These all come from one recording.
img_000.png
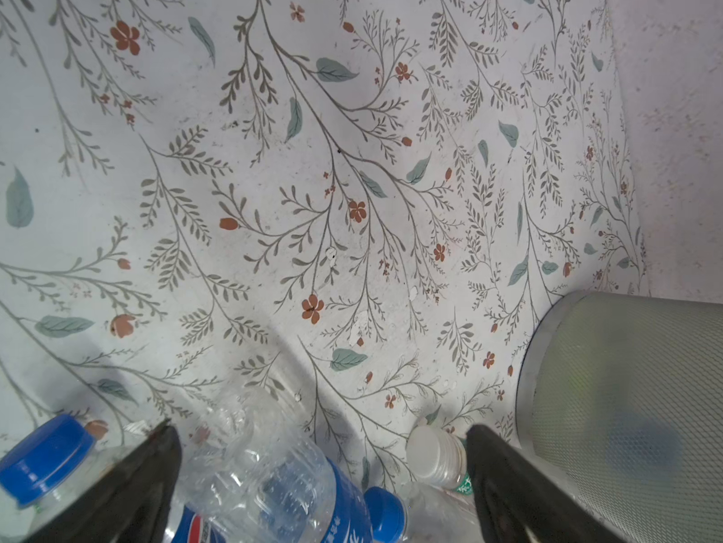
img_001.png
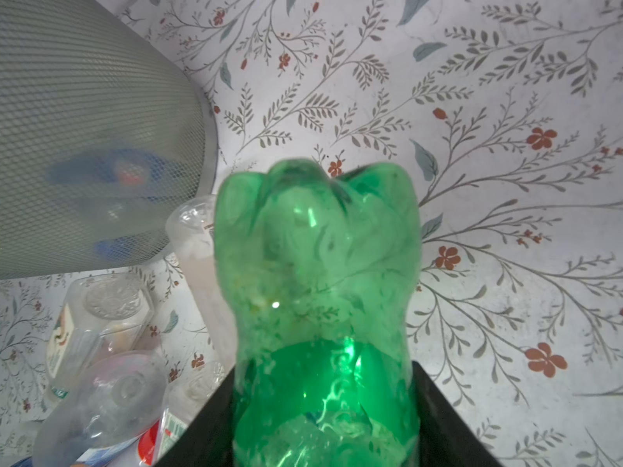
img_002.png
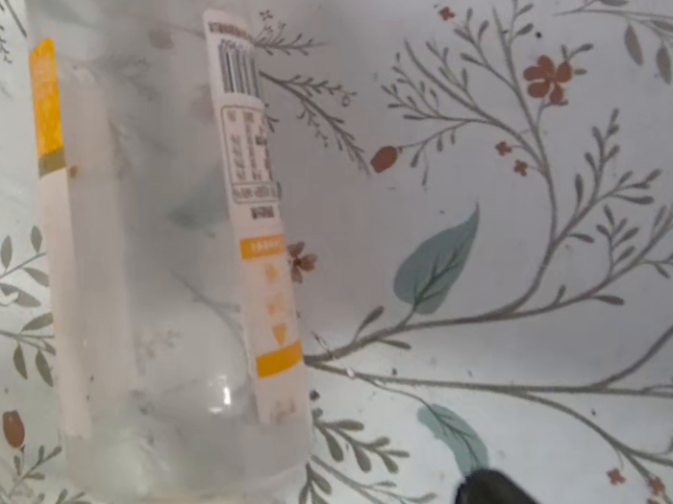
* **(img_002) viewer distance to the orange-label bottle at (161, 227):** 5.2 inches
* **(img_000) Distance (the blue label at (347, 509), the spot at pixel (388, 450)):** 3.8 inches
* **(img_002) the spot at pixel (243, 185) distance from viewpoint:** 5.5 inches
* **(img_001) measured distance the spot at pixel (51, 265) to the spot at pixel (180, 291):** 3.9 inches
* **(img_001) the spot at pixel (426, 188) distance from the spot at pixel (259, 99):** 6.9 inches
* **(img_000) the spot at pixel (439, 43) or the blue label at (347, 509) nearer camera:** The blue label at (347, 509)
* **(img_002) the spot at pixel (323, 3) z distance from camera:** 7.6 inches
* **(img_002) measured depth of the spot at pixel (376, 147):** 7.7 inches
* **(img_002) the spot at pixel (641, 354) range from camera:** 8.2 inches
